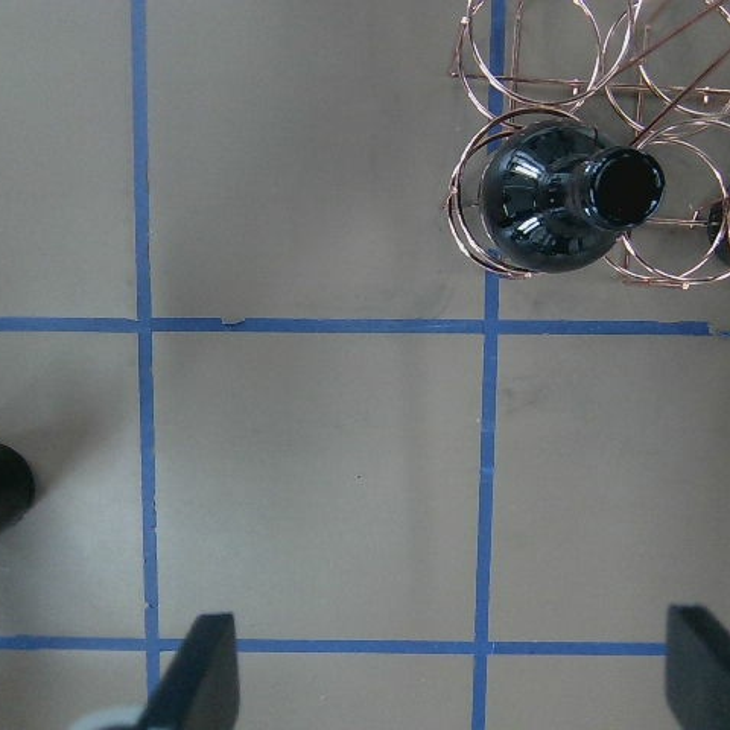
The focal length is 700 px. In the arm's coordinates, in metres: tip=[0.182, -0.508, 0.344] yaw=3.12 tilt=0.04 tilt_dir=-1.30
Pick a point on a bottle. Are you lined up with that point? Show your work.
Bottle: at (561, 190)
Going straight down, the gripper lands at: (418, 420)
Offset right in the picture ≈ 0.056 m
Offset up in the picture ≈ 0.122 m
Picture right, in the arm's axes = (cos(yaw), sin(yaw)) = (cos(3.12), sin(3.12)) = (-1.000, 0.022)
Picture up, in the arm's axes = (-sin(yaw), cos(yaw)) = (-0.022, -1.000)
Move = offset right * picture right + offset up * picture up = 0.056 * (-1.000, 0.022) + 0.122 * (-0.022, -1.000) = (-0.059, -0.121) m
New position = tip + move = (0.182, -0.508) + (-0.059, -0.121) = (0.123, -0.629) m
Length of the move = sqrt((-0.059)^2 + (-0.121)^2) = 0.135 m
Lined up (within 0.02 m)? 0.135 >= 0.02, so no
